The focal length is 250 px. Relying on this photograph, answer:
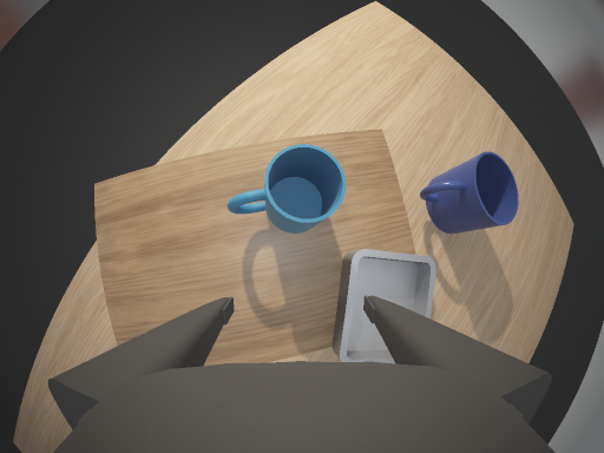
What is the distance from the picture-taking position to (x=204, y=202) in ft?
0.91

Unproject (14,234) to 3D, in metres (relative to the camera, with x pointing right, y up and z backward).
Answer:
(-1.947, -0.052, -0.924)

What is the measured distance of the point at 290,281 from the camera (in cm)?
28.0

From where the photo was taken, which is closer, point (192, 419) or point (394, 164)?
point (192, 419)

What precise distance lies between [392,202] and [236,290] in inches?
8.54

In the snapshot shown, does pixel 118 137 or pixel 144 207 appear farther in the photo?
pixel 118 137

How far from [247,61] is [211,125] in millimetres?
1328

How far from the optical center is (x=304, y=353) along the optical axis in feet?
0.89

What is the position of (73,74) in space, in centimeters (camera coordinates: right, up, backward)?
(-171.0, 113.6, -110.9)

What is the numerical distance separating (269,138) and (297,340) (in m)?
0.24

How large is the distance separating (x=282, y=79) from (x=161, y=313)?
339mm

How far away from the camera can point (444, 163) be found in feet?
1.09

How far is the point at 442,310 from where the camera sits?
0.30 metres

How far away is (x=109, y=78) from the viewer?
3.770 ft

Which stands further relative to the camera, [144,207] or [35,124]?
[35,124]

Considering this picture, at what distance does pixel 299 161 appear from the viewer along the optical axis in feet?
0.80

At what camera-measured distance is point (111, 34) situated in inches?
46.71
